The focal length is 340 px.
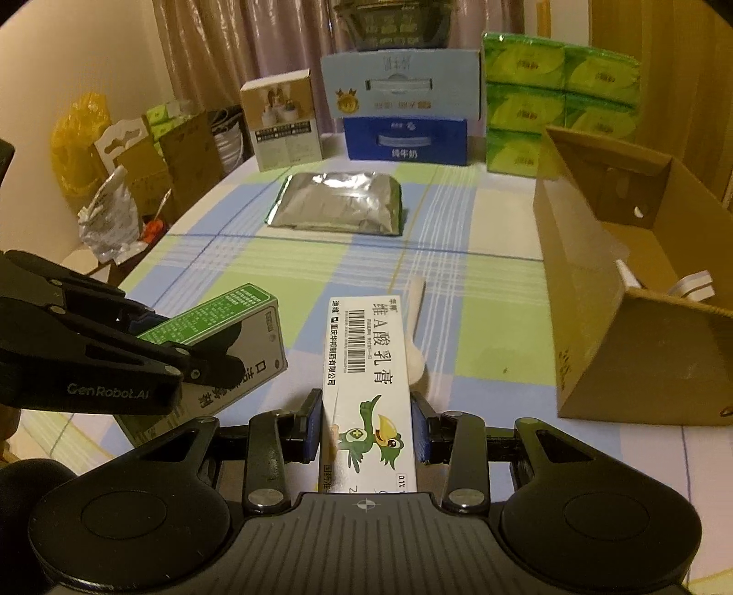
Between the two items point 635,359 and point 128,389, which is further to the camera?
point 635,359

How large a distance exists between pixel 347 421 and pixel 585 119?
55.3 cm

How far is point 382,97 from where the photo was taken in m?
0.494

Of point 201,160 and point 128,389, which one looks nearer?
point 128,389

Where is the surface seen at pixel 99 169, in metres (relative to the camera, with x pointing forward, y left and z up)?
(1.010, 1.113, 0.618)

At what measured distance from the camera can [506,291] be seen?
32.7 centimetres

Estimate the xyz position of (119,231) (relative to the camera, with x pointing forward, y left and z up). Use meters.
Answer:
(0.938, 0.853, 0.296)

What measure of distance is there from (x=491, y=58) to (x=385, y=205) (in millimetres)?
301

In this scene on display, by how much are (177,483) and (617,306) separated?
0.194 m

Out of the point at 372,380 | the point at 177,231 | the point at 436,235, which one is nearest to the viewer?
the point at 372,380

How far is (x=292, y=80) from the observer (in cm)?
49.3

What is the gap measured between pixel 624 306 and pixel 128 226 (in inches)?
51.20

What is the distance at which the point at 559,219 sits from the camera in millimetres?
275

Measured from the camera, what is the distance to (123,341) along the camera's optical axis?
0.109 metres

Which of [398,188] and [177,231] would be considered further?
[177,231]

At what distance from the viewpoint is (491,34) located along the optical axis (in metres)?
0.355

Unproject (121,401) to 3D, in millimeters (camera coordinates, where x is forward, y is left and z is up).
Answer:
(90, 81, -28)

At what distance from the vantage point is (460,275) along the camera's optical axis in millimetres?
350

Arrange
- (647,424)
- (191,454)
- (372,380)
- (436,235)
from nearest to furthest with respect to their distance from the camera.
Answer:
(191,454) → (372,380) → (647,424) → (436,235)

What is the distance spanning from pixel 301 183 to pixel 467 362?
32.0cm

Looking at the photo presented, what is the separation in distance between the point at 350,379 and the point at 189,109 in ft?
5.182

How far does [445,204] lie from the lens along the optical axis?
456 millimetres

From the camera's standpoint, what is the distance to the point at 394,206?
0.412 meters
